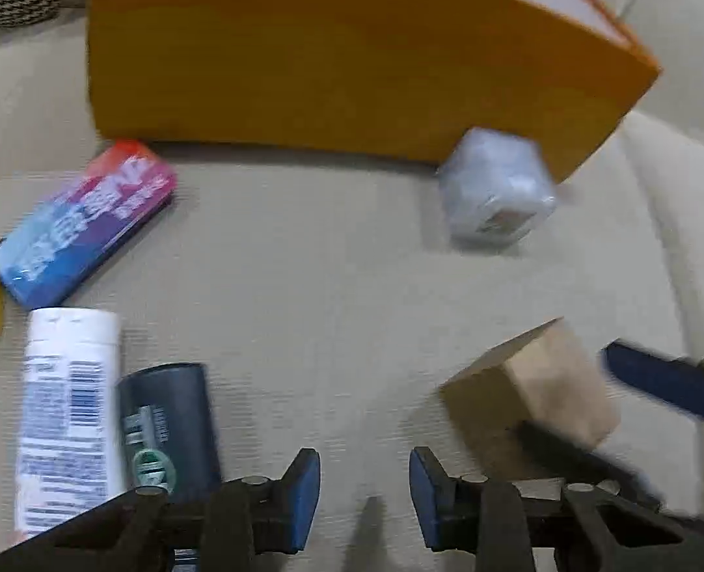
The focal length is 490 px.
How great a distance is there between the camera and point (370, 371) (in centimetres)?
23.0

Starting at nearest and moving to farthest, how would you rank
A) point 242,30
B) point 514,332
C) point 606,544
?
1. point 606,544
2. point 242,30
3. point 514,332

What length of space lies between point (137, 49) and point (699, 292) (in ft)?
1.475

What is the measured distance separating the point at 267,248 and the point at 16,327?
0.426 feet

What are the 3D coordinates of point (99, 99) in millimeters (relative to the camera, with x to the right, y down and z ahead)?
(-118, -91, 196)

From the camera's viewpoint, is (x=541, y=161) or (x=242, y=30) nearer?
(x=242, y=30)

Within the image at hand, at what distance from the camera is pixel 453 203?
0.263 metres

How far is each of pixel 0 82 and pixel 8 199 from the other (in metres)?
0.105

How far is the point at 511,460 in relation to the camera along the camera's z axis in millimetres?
195

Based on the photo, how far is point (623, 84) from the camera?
0.744ft

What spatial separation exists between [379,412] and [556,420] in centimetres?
8.3

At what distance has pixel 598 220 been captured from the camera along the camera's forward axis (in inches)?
13.18

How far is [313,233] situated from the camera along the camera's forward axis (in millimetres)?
250

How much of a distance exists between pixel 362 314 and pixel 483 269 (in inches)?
3.25

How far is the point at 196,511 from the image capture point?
0.087 meters

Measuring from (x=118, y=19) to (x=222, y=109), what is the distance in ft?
0.237

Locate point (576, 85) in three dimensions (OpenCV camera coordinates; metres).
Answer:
(0.118, -0.111, 0.228)

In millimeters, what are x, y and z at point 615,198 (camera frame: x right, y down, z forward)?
(215, -77, 358)

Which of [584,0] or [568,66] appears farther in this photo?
[584,0]

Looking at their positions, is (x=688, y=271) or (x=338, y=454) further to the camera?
(x=688, y=271)

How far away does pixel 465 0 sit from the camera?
18.0 cm

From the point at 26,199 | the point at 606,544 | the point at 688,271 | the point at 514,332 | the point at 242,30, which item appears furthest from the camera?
the point at 688,271

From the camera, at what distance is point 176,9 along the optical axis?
0.544 feet
